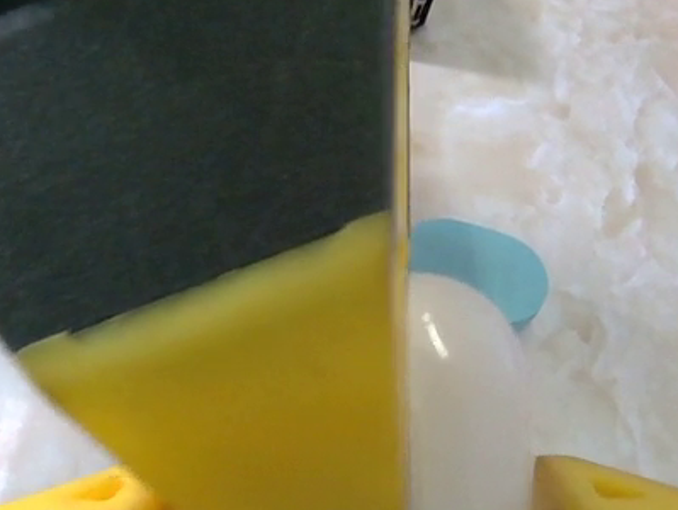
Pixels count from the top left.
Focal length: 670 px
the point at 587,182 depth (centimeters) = 31
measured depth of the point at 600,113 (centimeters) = 34
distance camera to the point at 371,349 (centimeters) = 6
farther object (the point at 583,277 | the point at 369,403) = point at 583,277
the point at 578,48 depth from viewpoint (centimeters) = 36
